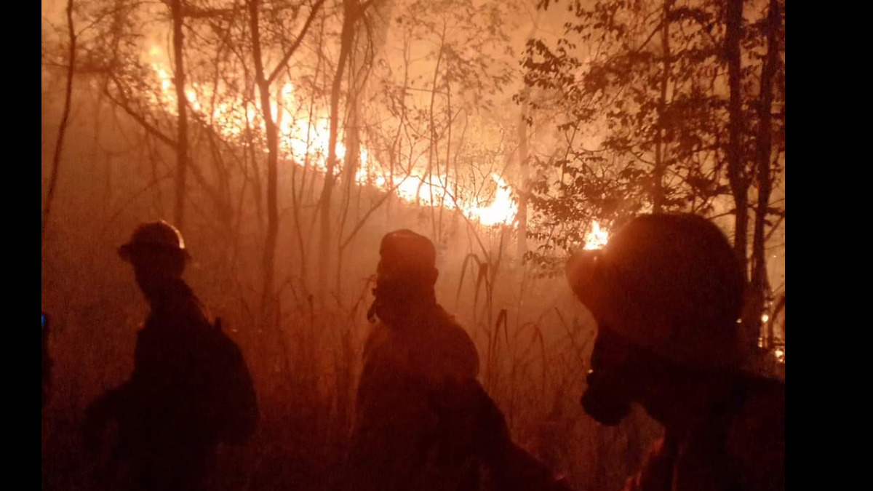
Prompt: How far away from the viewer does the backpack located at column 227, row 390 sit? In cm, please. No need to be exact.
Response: 195 centimetres.

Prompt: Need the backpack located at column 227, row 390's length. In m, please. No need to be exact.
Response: 0.48 metres.

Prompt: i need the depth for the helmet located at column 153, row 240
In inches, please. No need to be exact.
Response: 78 inches.

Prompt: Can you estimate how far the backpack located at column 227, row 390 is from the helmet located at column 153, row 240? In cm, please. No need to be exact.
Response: 64 centimetres.

